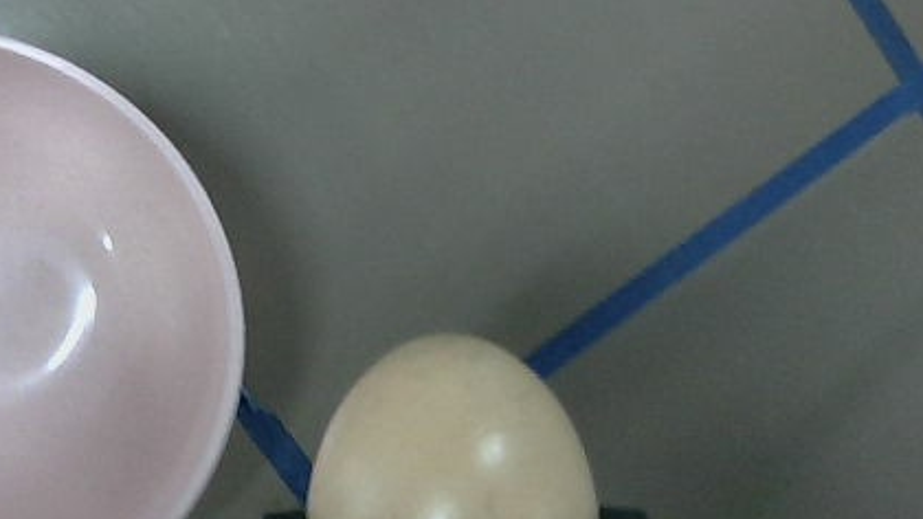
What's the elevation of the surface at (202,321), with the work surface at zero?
1.5in
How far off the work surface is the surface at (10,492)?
0.8in
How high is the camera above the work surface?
12.2in
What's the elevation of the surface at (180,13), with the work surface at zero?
0.0in
